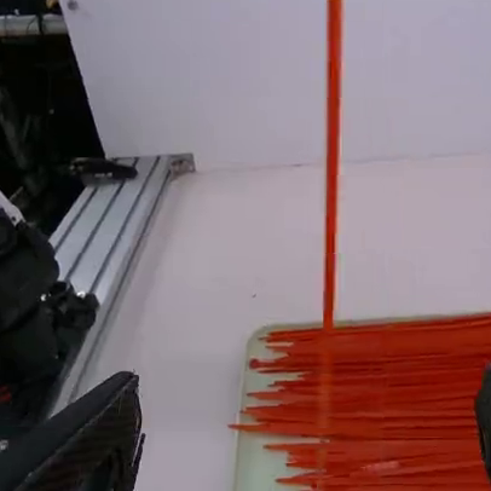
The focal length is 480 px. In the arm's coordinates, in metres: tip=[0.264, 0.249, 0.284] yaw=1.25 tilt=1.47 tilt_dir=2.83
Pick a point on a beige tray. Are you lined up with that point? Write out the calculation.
Beige tray: pixel (260, 466)
Going straight down, the gripper lands: below the picture
Error right in the picture ≈ -0.056 m
Error up in the picture ≈ 0.171 m
Picture right, in the arm's axes = (cos(yaw), sin(yaw)) = (cos(1.25), sin(1.25)) = (0.315, 0.949)
Picture up, in the arm's axes = (-sin(yaw), cos(yaw)) = (-0.949, 0.315)
Move = error right × picture right + error up × picture up = -0.056 × (0.315, 0.949) + 0.171 × (-0.949, 0.315) = (-0.180, 0.001) m
Target = tip + move = (0.264, 0.249) + (-0.180, 0.001) = (0.084, 0.250) m
Length of the move = √((-0.180)² + 0.001²) = 0.180 m
Lined up (within 0.02 m)? 0.180 ≥ 0.02, so no
